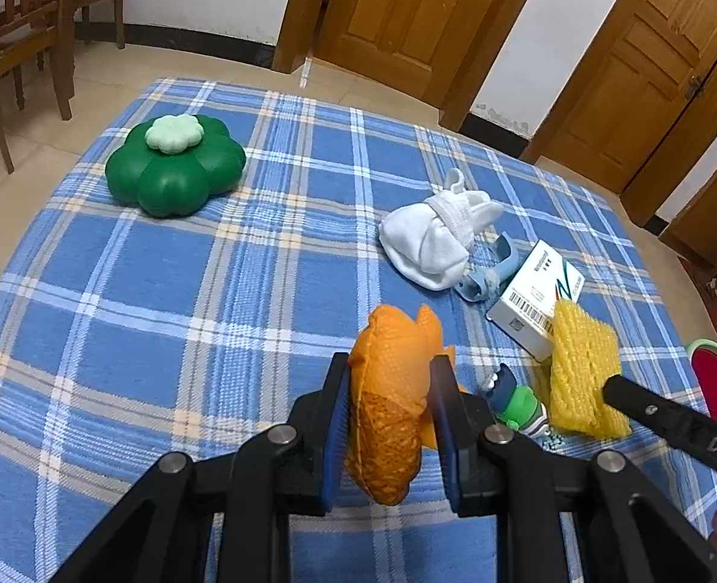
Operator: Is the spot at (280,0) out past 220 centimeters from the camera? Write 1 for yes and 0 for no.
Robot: 0
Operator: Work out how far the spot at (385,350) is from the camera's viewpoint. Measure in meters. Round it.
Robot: It's roughly 0.11 meters from the lens.
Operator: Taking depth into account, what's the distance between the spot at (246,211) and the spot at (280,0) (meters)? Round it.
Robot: Close to 1.69 meters.
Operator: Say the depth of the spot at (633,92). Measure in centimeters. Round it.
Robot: About 140 centimeters.
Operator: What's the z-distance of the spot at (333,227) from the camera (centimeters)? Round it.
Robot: 24 centimeters from the camera.
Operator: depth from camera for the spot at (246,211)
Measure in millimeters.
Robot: Its depth is about 223 millimeters.
